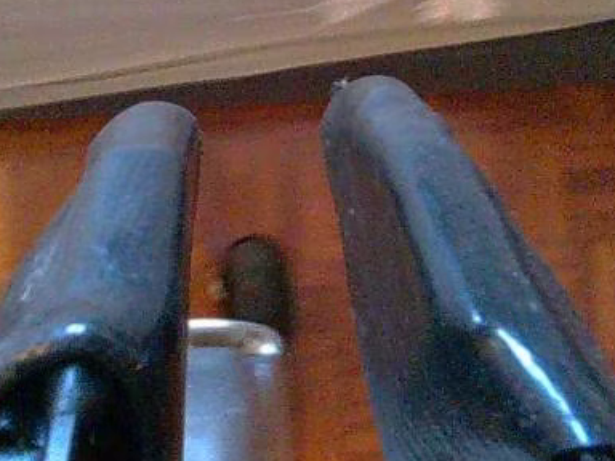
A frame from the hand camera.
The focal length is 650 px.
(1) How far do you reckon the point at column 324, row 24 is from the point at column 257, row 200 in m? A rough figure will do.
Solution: 0.30 m
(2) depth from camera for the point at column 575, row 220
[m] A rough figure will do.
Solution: 0.70 m
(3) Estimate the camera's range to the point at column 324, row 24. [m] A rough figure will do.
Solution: 0.38 m
